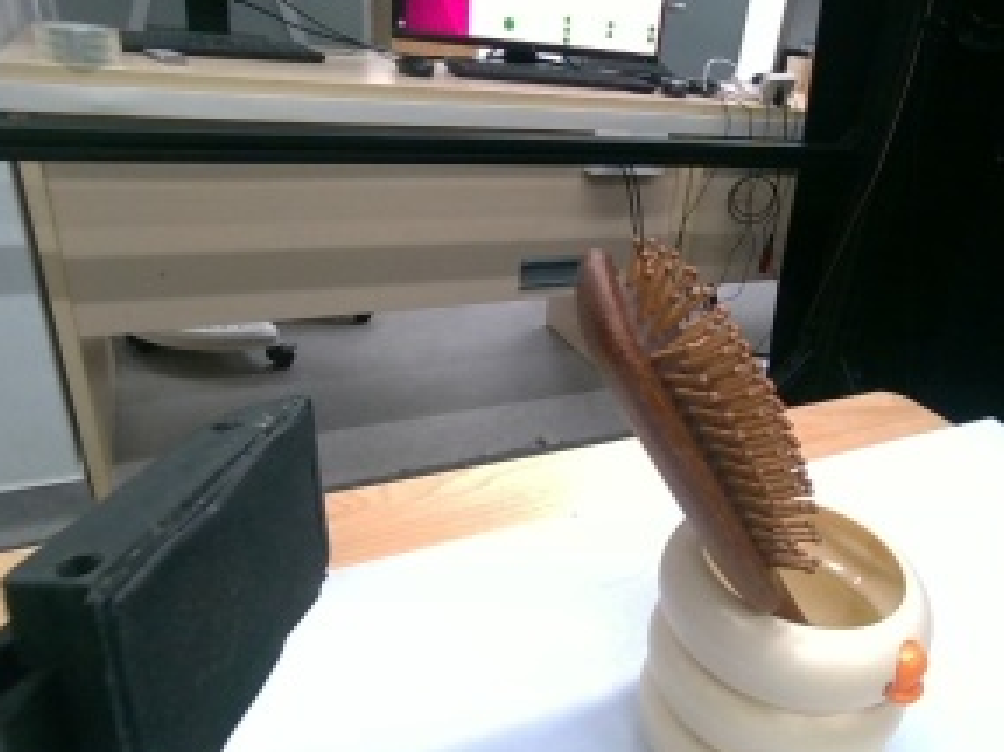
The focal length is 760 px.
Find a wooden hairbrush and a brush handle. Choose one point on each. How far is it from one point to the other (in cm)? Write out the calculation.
Wooden hairbrush: pixel (673, 351), depth ≈ 20.8 cm
Brush handle: pixel (606, 320), depth ≈ 20.4 cm
Gap in the image plane ≈ 2.0 cm
Depth gap = 20.8 − 20.4 = 0.4 cm
Distance = √(gap in the image plane² + depth gap²) = √(2.0² + 0.4²) = 2.0 cm
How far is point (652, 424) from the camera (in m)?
0.209
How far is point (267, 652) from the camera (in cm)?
7.9
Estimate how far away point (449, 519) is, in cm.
46.5
